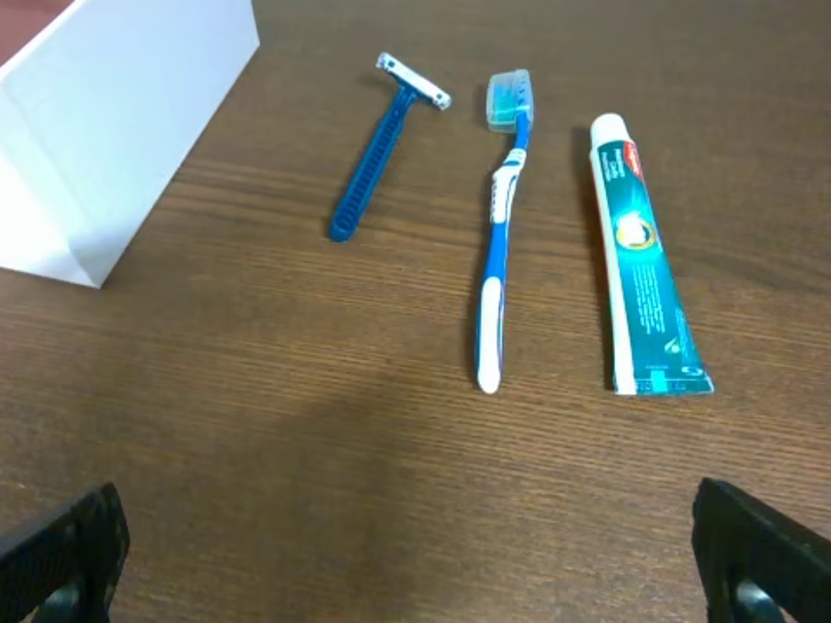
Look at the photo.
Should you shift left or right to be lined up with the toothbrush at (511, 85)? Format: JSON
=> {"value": "right"}
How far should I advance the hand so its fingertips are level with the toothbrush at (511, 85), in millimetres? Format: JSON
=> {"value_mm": 252}
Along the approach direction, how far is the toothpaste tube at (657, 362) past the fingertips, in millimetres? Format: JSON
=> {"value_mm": 112}
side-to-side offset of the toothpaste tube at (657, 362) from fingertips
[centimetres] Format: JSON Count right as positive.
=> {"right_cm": 9.7}
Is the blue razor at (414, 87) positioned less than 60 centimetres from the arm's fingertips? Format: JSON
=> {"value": true}
